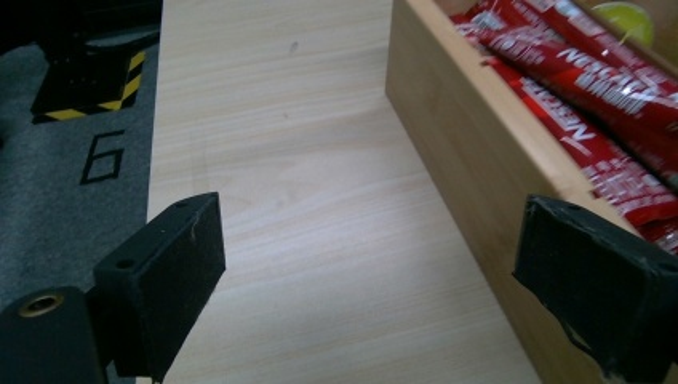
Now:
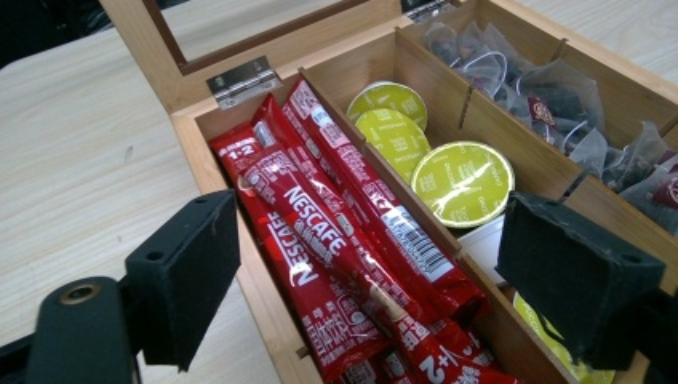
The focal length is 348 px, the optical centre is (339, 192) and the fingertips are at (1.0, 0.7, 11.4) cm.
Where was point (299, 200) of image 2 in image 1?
[582, 58]
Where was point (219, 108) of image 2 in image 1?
out of view
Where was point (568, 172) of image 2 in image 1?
out of view
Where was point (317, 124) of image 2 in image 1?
[563, 15]
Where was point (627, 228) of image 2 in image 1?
out of view
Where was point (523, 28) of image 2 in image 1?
out of view
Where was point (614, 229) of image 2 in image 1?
out of view
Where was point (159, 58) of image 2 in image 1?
out of view
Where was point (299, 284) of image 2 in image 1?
[574, 139]
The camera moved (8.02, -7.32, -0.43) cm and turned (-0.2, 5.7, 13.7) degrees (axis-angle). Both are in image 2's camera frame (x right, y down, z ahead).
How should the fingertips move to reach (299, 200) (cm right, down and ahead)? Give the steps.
Match in image 1: (582, 58)
Lens distortion: small
Without the rotation = (582, 58) rotated by (0.2, -5.7, -13.7) degrees = (499, 17)
Disparity in x = 499 - 299 = 200 px
Pixels from centre = 499 - 339 = 160 px
Depth = (focal length * move right - pixels from centre * move ahead) / disparity = (348 * 8.02 - 160 * (-0.43)) / 200 = (2790.96 - (-68.8)) / 200 = 2859.76 / 200 = 14.3 cm
Right of the camera = (x - centre x) * depth / focal length = (299 - 339) * 14.3 / 348 = -1.6 cm
Down from the camera = (y - centre y) * depth / focal length = (200 - 192) * 14.3 / 348 = 0.3 cm
From the fingertips = (right, down, depth) - fingertips = (-1.6, 0.3, 14.3) - (1.0, 0.7, 11.4) = (-2.6, -0.4, 2.9) cm
Between the fingers? no
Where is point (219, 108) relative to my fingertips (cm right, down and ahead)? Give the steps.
Match in image 1: out of view, so can't triangulate
Depth ≈ 19.5 cm
Right of the camera = (x - centre x) * depth / focal length = (219 - 339) * 19.5 / 348 = -6.7 cm
Down from the camera = (y - centre y) * depth / focal length = (108 - 192) * 19.5 / 348 = -4.7 cm
From the fingertips = (right, down, depth) - fingertips = (-6.7, -4.7, 19.5) - (1.0, 0.7, 11.4) = (-7.7, -5.4, 8.1) cm
Between the fingers? no
